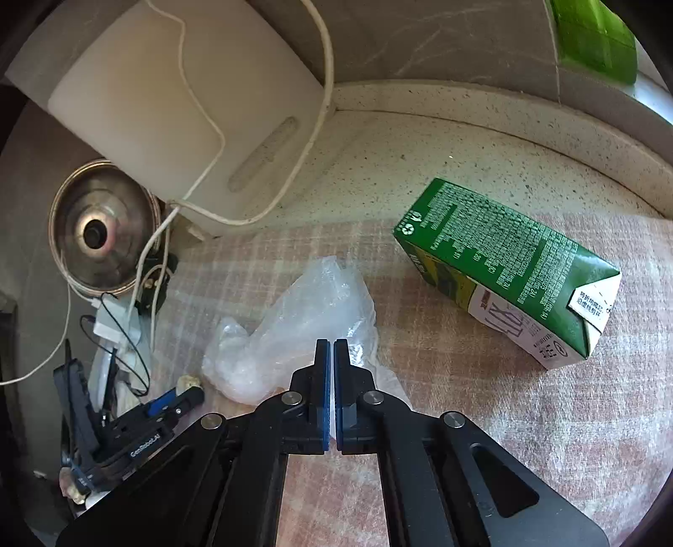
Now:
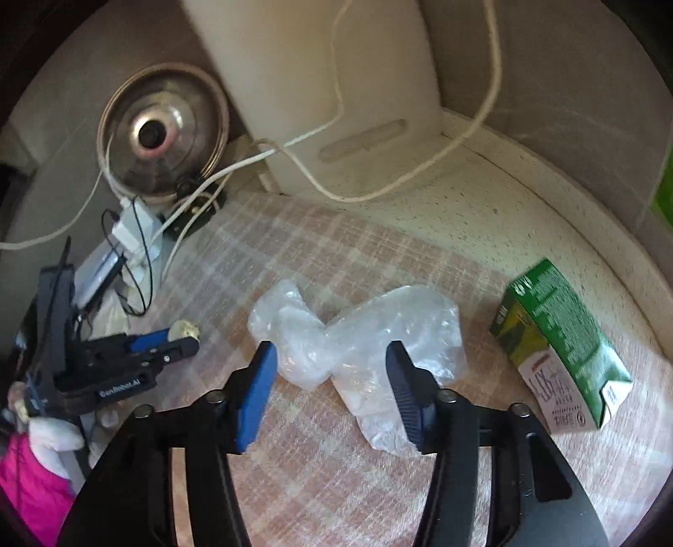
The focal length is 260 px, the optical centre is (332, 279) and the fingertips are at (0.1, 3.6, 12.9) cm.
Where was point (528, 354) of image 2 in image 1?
[471, 293]
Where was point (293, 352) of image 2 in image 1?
[229, 377]
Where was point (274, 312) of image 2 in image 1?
[215, 350]
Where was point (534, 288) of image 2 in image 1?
[425, 218]
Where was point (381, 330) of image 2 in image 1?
[298, 326]
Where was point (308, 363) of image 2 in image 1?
[243, 381]
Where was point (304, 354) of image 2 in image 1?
[237, 375]
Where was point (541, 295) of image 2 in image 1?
[436, 223]
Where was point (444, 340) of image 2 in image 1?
[359, 315]
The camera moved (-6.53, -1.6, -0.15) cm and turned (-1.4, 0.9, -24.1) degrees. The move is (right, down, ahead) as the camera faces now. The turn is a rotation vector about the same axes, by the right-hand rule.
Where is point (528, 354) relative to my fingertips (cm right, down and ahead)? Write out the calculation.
Match in image 1: (471, 293)
Lens distortion: too large to triangulate
Depth by eye ~ 12.2 cm
Right of the camera ~ 12.2 cm
Down from the camera ~ 4.7 cm
From the fingertips = (right, down, depth) - fingertips = (12.2, 4.7, 12.2) - (0.1, 3.6, 12.9) = (12.1, 1.1, -0.7) cm
Is that point where the fingertips would close? no
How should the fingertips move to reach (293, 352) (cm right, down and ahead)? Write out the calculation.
Match in image 1: (229, 377)
Lens distortion: too large to triangulate
Depth by eye ~ 16.2 cm
Right of the camera ~ -2.5 cm
Down from the camera ~ 4.7 cm
From the fingertips = (right, down, depth) - fingertips = (-2.5, 4.7, 16.2) - (0.1, 3.6, 12.9) = (-2.6, 1.1, 3.3) cm
Is that point where the fingertips would close? no
